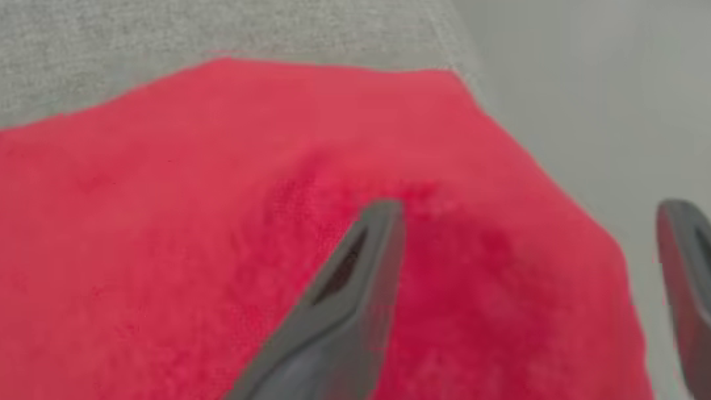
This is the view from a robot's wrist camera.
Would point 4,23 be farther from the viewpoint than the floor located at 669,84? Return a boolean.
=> False
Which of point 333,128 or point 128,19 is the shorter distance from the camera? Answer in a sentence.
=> From the camera's viewpoint, the closer of point 333,128 and point 128,19 is point 333,128.
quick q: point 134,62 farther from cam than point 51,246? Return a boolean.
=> True
